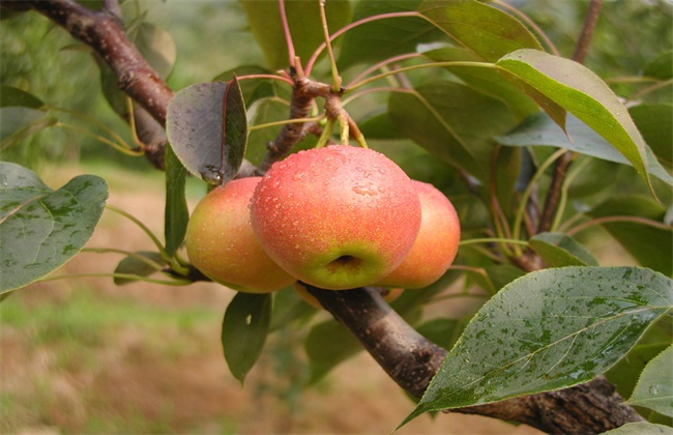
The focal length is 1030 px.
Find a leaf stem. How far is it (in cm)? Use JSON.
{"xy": [351, 27], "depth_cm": 46.7}
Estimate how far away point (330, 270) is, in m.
0.398
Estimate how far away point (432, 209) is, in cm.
43.9
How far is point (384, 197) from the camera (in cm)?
38.1
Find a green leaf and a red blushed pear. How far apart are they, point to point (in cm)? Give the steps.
Green leaf: at (549, 334), depth ≈ 36.0 cm
Red blushed pear: at (335, 215), depth ≈ 37.6 cm
Offset in the image plane ≈ 8.5 cm
Depth offset = 37.6 − 36.0 = 1.6 cm
Distance = √(offset in the image plane² + depth offset²) = √(8.5² + 1.6²) = 8.6 cm
